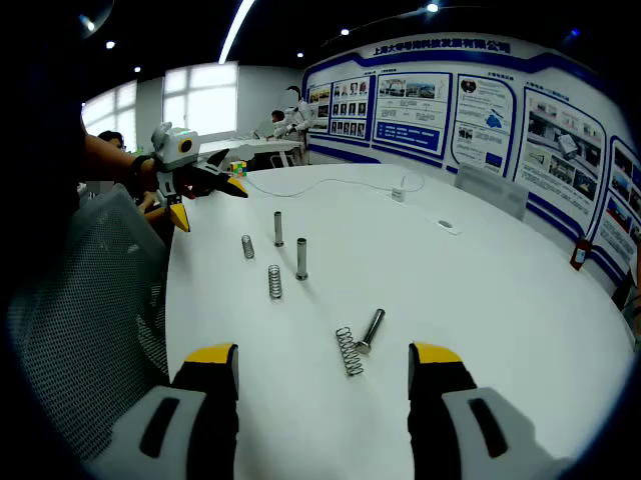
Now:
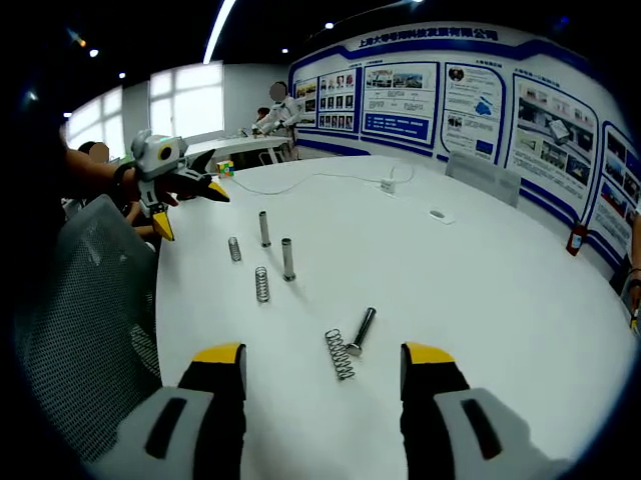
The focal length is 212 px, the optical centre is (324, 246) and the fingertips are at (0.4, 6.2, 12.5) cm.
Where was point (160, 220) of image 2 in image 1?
[177, 211]
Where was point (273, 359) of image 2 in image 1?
[280, 356]
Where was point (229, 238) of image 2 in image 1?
[243, 236]
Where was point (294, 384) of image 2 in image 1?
[303, 379]
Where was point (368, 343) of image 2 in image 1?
[376, 342]
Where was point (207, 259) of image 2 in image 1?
[220, 255]
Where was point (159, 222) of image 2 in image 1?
[176, 213]
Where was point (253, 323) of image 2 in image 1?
[263, 319]
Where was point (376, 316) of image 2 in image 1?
[385, 317]
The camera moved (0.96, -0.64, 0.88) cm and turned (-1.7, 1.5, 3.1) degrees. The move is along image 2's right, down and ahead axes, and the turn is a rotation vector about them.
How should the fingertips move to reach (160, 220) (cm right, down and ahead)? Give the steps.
Match in image 1: (177, 211)
Lens distortion: too large to triangulate
Estimated depth ~ 21.9 cm
Right of the camera ~ -21.8 cm
Down from the camera ~ -3.5 cm
From the fingertips = (right, down, depth) - fingertips = (-21.8, -3.5, 21.9) - (0.4, 6.2, 12.5) = (-22.2, -9.7, 9.4) cm
Between the fingers? no
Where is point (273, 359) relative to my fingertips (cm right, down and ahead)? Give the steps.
Match in image 1: (280, 356)
Lens distortion: too large to triangulate
Estimated depth ~ 17.7 cm
Right of the camera ~ -4.8 cm
Down from the camera ~ 10.8 cm
From the fingertips = (right, down, depth) - fingertips = (-4.8, 10.8, 17.7) - (0.4, 6.2, 12.5) = (-5.2, 4.6, 5.2) cm
Between the fingers? no
